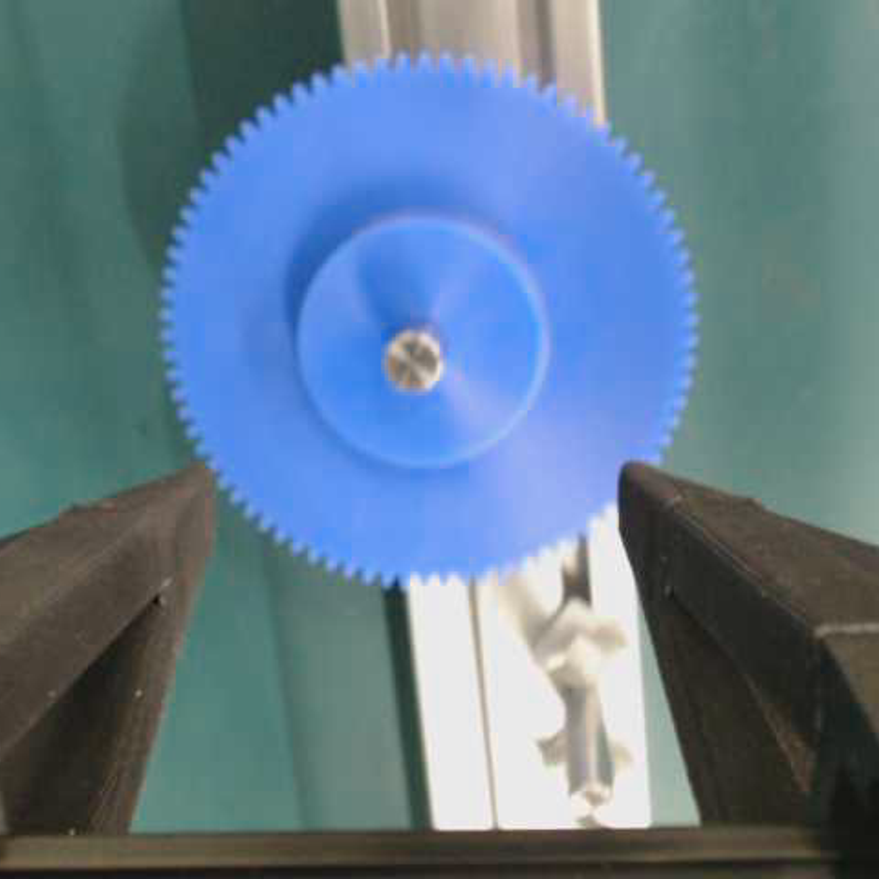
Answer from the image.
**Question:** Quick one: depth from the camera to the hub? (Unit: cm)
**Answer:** The hub sits about 24.2 cm away.

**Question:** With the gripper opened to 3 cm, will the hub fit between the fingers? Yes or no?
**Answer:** no

